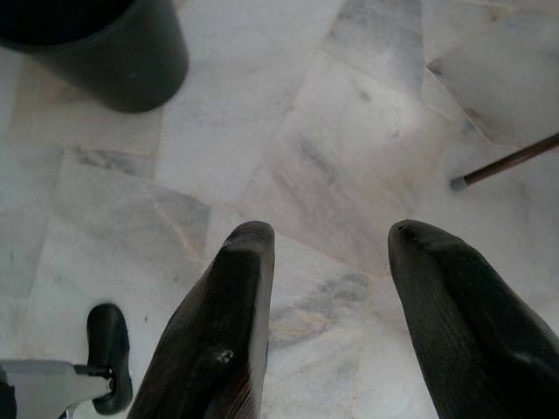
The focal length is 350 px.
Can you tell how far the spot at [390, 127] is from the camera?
29.1 in

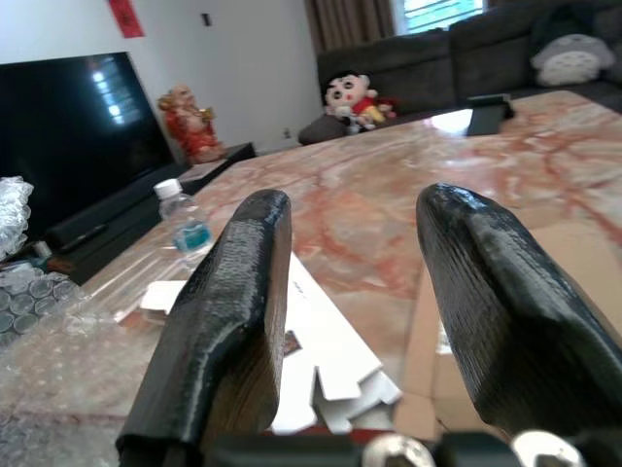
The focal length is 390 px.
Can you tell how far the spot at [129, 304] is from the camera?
20.8 in

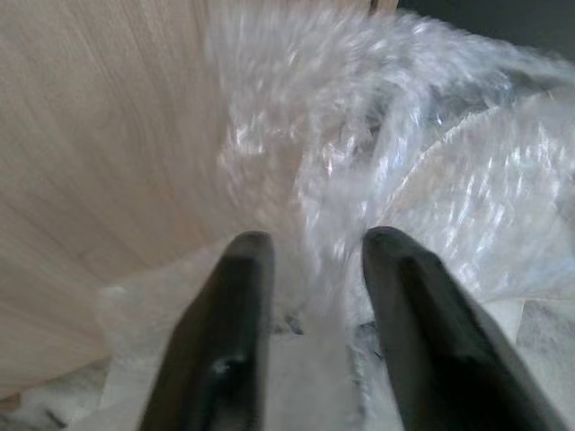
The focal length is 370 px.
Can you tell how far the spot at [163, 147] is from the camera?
8.9 in

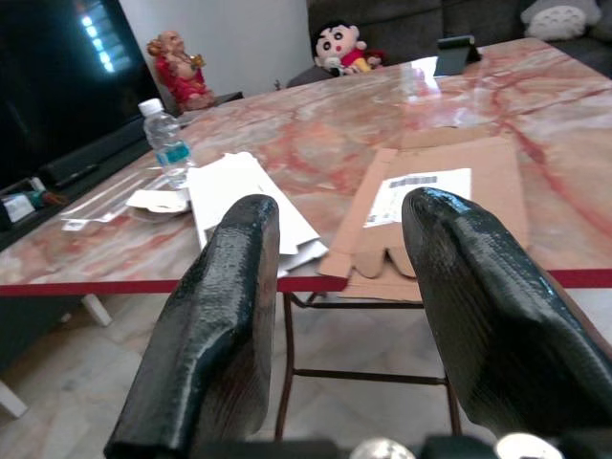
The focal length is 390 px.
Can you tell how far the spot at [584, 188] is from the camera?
13.4 in

